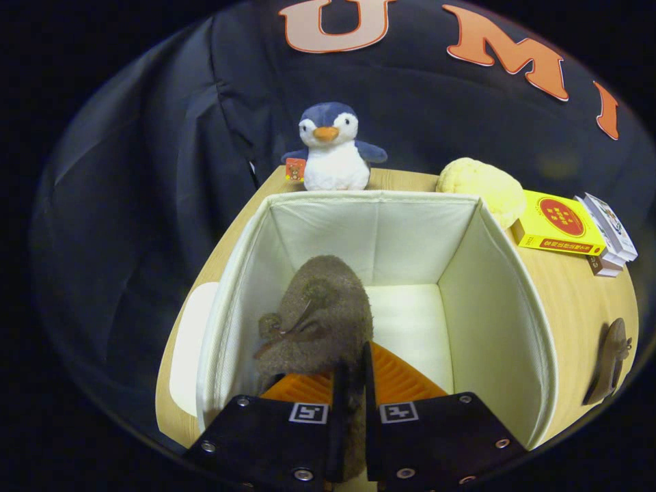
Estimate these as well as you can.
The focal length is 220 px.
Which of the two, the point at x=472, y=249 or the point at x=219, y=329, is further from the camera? the point at x=472, y=249
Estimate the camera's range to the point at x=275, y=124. about 647 millimetres
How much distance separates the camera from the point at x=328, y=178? about 371 millimetres
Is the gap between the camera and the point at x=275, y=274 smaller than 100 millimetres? no
